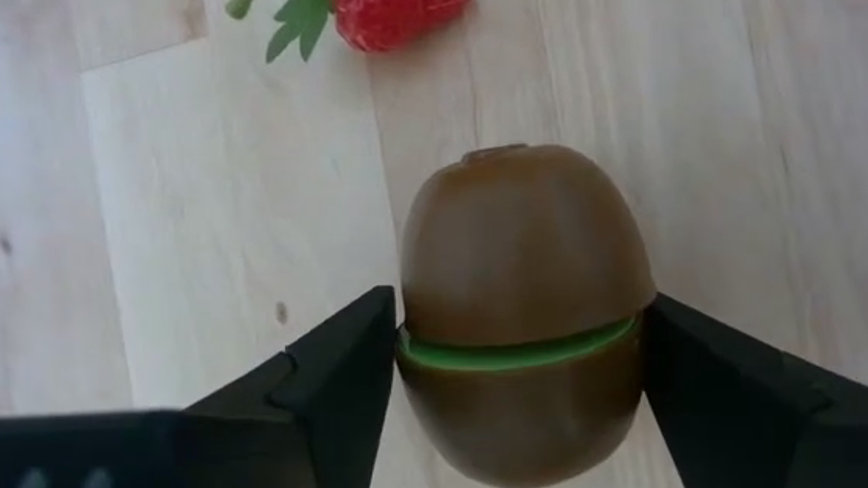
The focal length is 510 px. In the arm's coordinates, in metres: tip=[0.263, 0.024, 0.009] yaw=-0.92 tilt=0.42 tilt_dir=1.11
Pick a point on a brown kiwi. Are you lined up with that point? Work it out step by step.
Brown kiwi: at (519, 309)
Spot straight below the gripper: (523, 315)
Offset right in the image ≈ 0.003 m
Offset up in the image ≈ 0.005 m
Image right, in the arm's axes = (cos(yaw), sin(yaw)) = (cos(-0.92), sin(-0.92)) = (0.606, -0.796)
Image up, in the arm's axes = (-sin(yaw), cos(yaw)) = (0.796, 0.606)
Move = offset right × image right + offset up × image up = 0.003 × (0.606, -0.796) + 0.005 × (0.796, 0.606) = (0.006, 0.001) m
Goal = tip + move = (0.263, 0.024) + (0.006, 0.001) = (0.269, 0.025) m
Distance to move = √(0.006² + 0.001²) = 0.006 m
Lined up (within 0.02 m)? 0.006 < 0.02, so yes
